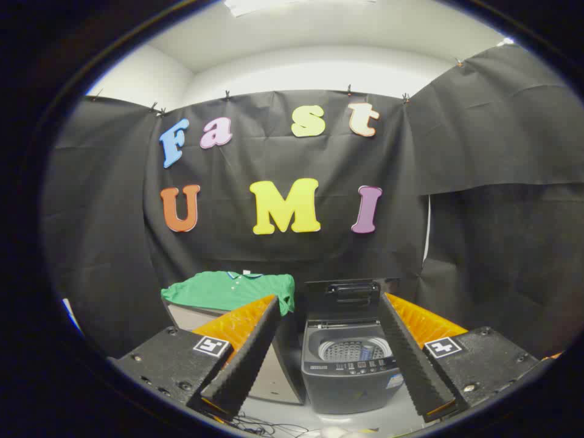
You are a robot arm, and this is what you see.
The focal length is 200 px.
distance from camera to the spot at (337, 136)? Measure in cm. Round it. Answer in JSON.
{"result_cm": 94}

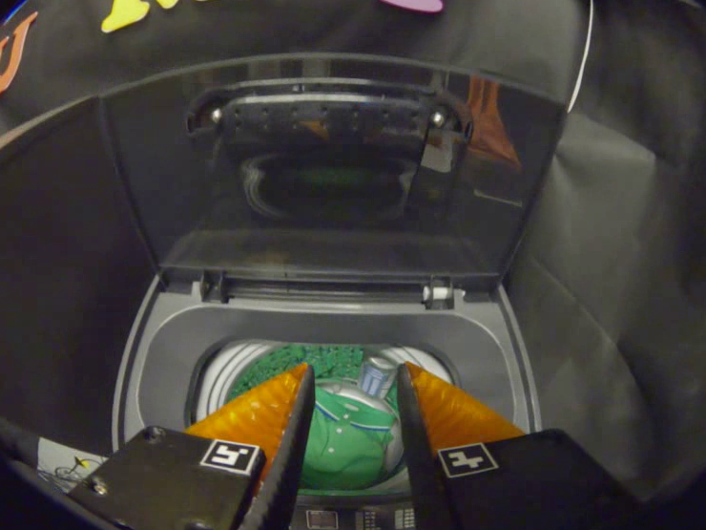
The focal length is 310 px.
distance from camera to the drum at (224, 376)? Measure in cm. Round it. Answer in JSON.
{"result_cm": 28}

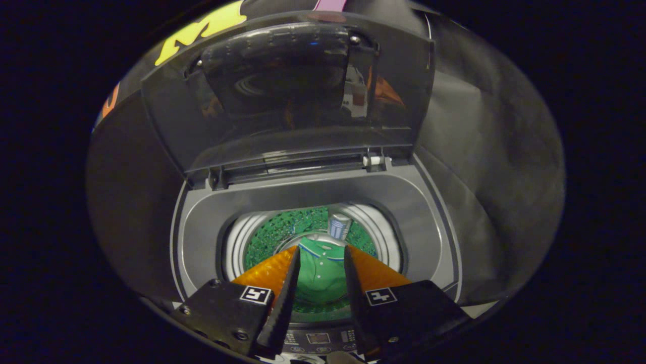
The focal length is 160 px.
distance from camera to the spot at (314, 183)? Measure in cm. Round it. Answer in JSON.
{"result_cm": 19}

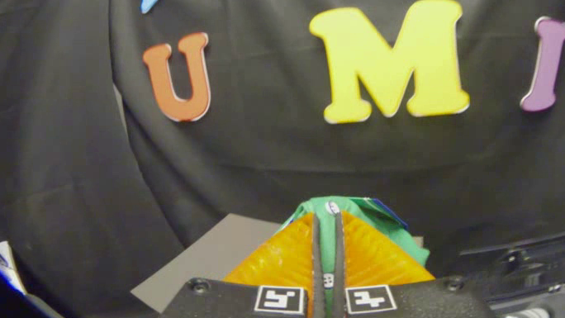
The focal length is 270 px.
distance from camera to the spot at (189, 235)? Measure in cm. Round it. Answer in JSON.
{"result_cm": 112}

